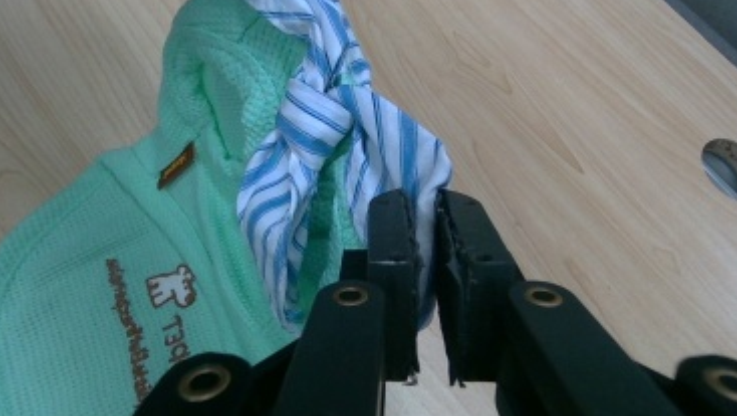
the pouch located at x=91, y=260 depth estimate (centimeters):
22.3
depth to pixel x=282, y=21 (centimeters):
11.1
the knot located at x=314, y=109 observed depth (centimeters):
9.9
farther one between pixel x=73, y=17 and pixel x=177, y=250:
pixel x=73, y=17
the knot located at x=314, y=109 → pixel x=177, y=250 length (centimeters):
16.3
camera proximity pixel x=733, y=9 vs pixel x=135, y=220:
pixel x=135, y=220
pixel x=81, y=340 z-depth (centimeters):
20.9
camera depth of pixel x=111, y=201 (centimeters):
23.5
